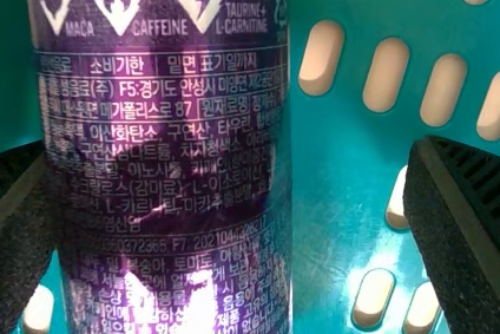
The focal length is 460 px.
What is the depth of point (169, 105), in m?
0.08
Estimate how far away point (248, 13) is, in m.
0.09
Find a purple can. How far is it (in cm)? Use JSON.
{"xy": [166, 188], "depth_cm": 8.5}
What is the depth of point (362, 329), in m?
0.15
